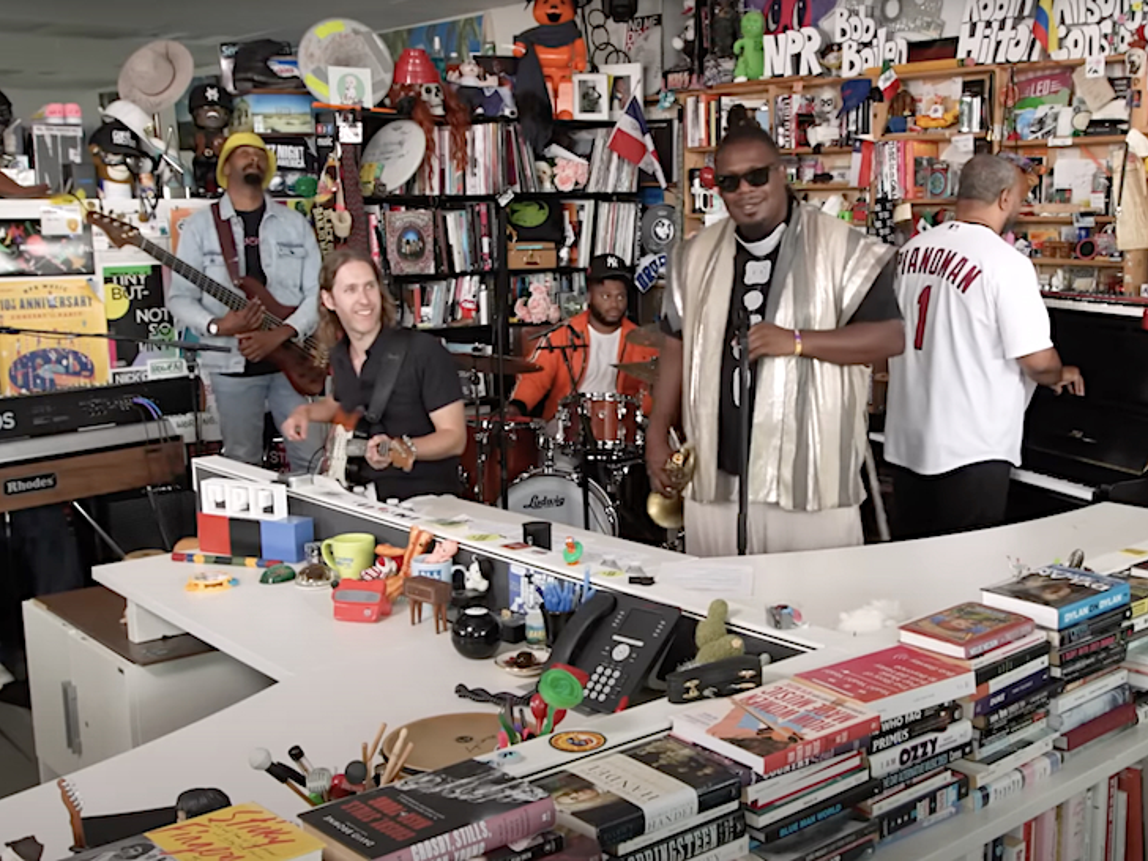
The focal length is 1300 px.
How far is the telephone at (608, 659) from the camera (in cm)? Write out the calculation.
Edge pixels: (626, 594), (588, 714)
True span across the view ≈ 21.7 cm
Span in pixels = √((626 − 588)² + (714 − 594)²) = 126 px
Depth = focal length × true span ÷ span in pixels = 1300 × 21.7 ÷ 126 = 223.9 cm
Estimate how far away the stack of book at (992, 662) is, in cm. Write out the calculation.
Edge pixels: (980, 602), (980, 764)
True span across the view ≈ 22.3 cm
Span in pixels = 764 − 602 = 162 px
Depth = focal length × true span ÷ span in pixels = 1300 × 22.3 ÷ 162 = 179.0 cm
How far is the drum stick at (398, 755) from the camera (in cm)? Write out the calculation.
Edge pixels: (408, 727), (384, 784)
True span across the view ≈ 7.7 cm
Span in pixels = √((408 − 384)² + (784 − 727)²) = 62 px
Depth = focal length × true span ÷ span in pixels = 1300 × 7.7 ÷ 62 = 161.5 cm
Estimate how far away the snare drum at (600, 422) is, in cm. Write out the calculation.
Edge pixels: (556, 418), (644, 418)
True span across the view ≈ 35.4 cm
Span in pixels = 644 − 556 = 88 px
Depth = focal length × true span ÷ span in pixels = 1300 × 35.4 ÷ 88 = 523.0 cm
